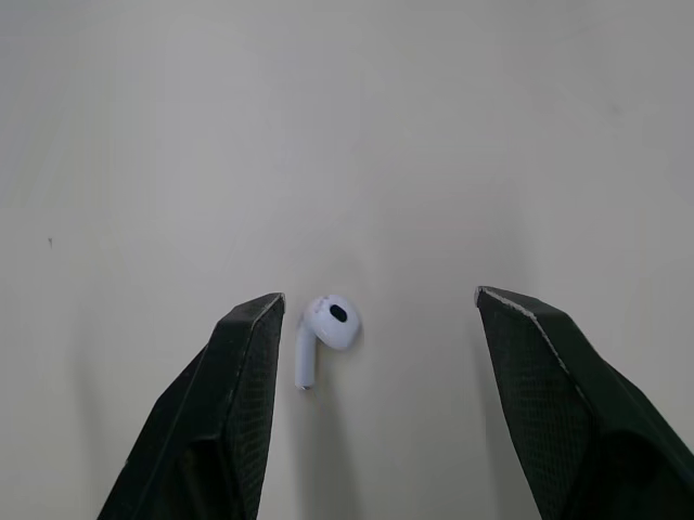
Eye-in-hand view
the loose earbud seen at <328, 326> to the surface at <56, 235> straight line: 3.7 inches
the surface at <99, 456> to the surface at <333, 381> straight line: 2.9 inches
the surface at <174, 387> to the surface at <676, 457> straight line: 2.9 inches
